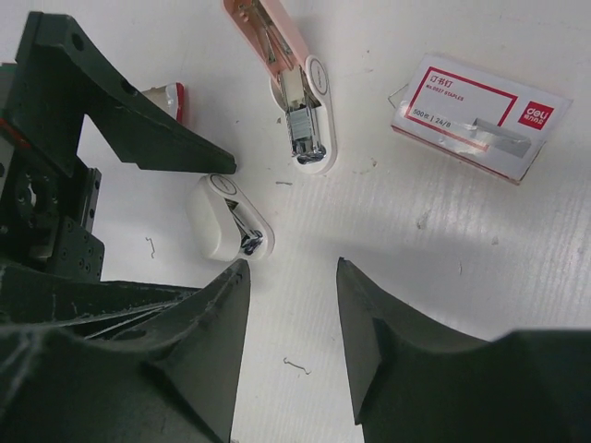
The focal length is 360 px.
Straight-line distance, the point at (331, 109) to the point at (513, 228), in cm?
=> 11.8cm.
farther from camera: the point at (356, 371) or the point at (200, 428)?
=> The point at (356, 371).
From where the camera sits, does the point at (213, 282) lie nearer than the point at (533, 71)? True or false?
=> True.
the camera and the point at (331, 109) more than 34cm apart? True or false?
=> False.
